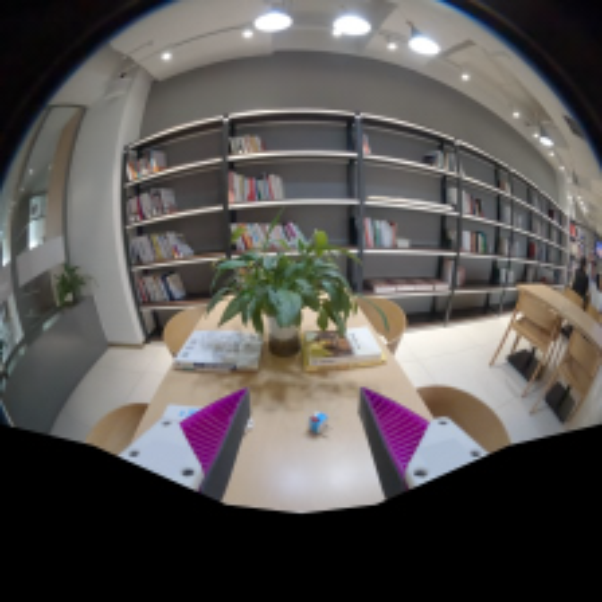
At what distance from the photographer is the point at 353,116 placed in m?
1.522

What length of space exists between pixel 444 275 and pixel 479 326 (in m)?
0.784

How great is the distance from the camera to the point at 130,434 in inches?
17.44

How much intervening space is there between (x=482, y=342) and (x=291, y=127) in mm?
2807

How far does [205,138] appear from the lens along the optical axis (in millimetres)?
1678

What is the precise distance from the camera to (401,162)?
62.67 inches

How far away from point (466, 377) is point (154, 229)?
3.155 m

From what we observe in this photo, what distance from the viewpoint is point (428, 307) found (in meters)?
2.491

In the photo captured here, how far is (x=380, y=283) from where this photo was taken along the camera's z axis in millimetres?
2163

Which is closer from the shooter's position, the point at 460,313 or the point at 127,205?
the point at 127,205

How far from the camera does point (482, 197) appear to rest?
196.5cm

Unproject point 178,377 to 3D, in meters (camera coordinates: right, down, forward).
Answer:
(-0.353, 0.223, 0.585)

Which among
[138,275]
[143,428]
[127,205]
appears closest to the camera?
[143,428]

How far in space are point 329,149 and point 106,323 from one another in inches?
115.34

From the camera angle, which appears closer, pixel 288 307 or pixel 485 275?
pixel 288 307

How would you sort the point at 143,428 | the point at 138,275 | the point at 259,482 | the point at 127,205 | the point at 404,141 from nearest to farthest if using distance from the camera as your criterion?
the point at 259,482 → the point at 143,428 → the point at 127,205 → the point at 404,141 → the point at 138,275

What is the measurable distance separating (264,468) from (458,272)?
2.630 metres

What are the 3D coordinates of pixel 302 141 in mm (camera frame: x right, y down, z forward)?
(7, -1432, 1767)

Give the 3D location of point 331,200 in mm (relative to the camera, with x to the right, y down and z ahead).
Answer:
(245, -808, 1776)

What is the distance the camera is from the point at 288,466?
353 millimetres

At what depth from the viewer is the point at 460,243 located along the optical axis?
6.232ft

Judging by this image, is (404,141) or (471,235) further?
(471,235)

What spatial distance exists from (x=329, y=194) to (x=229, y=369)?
1834mm
